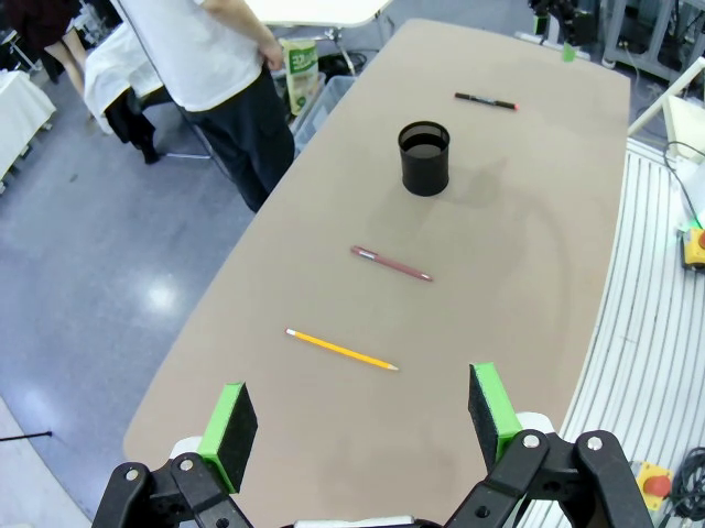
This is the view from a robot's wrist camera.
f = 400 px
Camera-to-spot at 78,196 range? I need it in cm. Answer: approximately 233.5 centimeters
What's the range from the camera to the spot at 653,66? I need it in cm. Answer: approximately 170.1 centimeters
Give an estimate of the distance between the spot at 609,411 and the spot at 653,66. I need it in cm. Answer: approximately 232.1 centimeters
